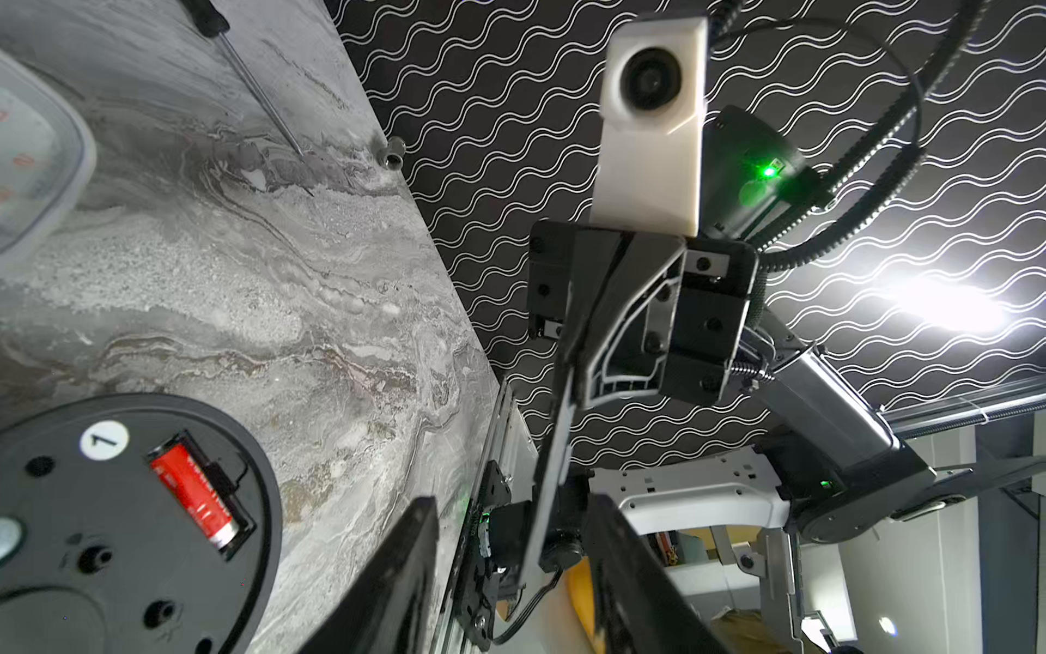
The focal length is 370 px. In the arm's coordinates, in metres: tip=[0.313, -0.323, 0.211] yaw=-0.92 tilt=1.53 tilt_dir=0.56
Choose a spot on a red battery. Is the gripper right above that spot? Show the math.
Red battery: pixel (176, 466)
Going straight down, the gripper lands at: (135, 618)
Gap right in the picture ~ -0.021 m, ignoring height (the point only appears right of the landing spot because of the viewpoint)
Gap up in the picture ~ 0.044 m
Picture right, in the arm's axes = (cos(yaw), sin(yaw)) = (cos(-0.92), sin(-0.92)) = (0.606, -0.796)
Picture up, in the arm's axes = (-sin(yaw), cos(yaw)) = (0.796, 0.606)
Move = gap right * picture right + gap up * picture up = -0.021 * (0.606, -0.796) + 0.044 * (0.796, 0.606) = (0.022, 0.043) m
New position = tip + move = (0.313, -0.323) + (0.022, 0.043) = (0.335, -0.280) m
Length of the move = sqrt(0.022**2 + 0.043**2) = 0.048 m
Lined up (within 0.02 m)? 0.048 >= 0.02, so no
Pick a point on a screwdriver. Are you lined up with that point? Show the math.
Screwdriver: pixel (212, 23)
Going straight down, the gripper lands at: (135, 618)
Gap right in the picture ~ -0.209 m, ignoring height (the point only appears right of the landing spot because of the viewpoint)
Gap up in the picture ~ 0.316 m
Picture right, in the arm's axes = (cos(yaw), sin(yaw)) = (cos(-0.92), sin(-0.92)) = (0.606, -0.796)
Picture up, in the arm's axes = (-sin(yaw), cos(yaw)) = (0.796, 0.606)
Move = gap right * picture right + gap up * picture up = -0.209 * (0.606, -0.796) + 0.316 * (0.796, 0.606) = (0.125, 0.358) m
New position = tip + move = (0.313, -0.323) + (0.125, 0.358) = (0.438, 0.035) m
Length of the move = sqrt(0.125**2 + 0.358**2) = 0.379 m
Lined up (within 0.02 m)? 0.379 >= 0.02, so no
